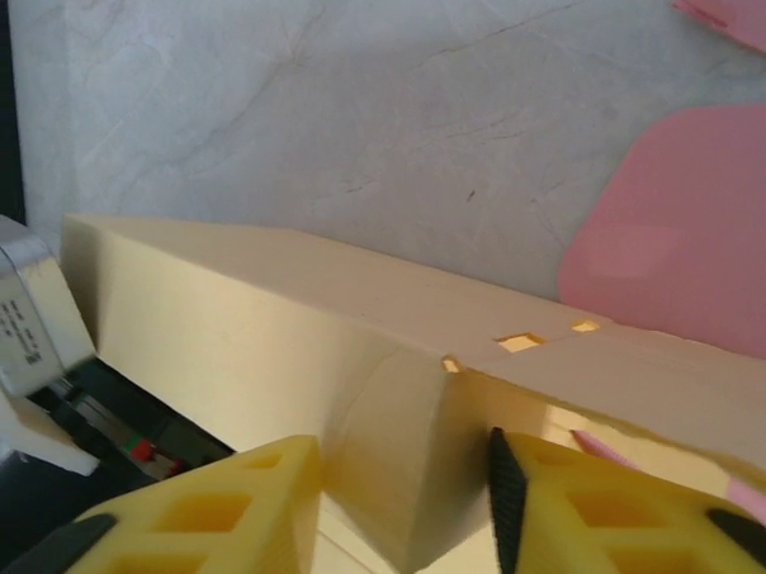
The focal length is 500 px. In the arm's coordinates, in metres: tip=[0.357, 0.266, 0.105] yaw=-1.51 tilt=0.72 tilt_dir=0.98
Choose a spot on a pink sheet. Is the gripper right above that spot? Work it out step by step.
Pink sheet: pixel (685, 232)
Spot straight below the gripper: (407, 459)
Offset right in the image ≈ 0.036 m
Offset up in the image ≈ 0.042 m
Image right, in the arm's axes = (cos(yaw), sin(yaw)) = (cos(-1.51), sin(-1.51)) = (0.061, -0.998)
Image up, in the arm's axes = (-sin(yaw), cos(yaw)) = (0.998, 0.061)
Move = offset right × image right + offset up × image up = 0.036 × (0.061, -0.998) + 0.042 × (0.998, 0.061) = (0.044, -0.033) m
Goal = tip + move = (0.357, 0.266) + (0.044, -0.033) = (0.401, 0.233) m
Length of the move = √(0.044² + (-0.033)²) = 0.055 m
Lined up (within 0.02 m)? 0.055 ≥ 0.02, so no
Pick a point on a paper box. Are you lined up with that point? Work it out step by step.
Paper box: pixel (254, 335)
Spot straight below the gripper: (407, 459)
Offset right in the image ≈ -0.034 m
Offset up in the image ≈ 0.021 m
Image right, in the arm's axes = (cos(yaw), sin(yaw)) = (cos(-1.51), sin(-1.51)) = (0.061, -0.998)
Image up, in the arm's axes = (-sin(yaw), cos(yaw)) = (0.998, 0.061)
Move = offset right × image right + offset up × image up = -0.034 × (0.061, -0.998) + 0.021 × (0.998, 0.061) = (0.019, 0.035) m
Goal = tip + move = (0.357, 0.266) + (0.019, 0.035) = (0.376, 0.301) m
Length of the move = √(0.019² + 0.035²) = 0.040 m
Lined up (within 0.02 m)? 0.040 ≥ 0.02, so no
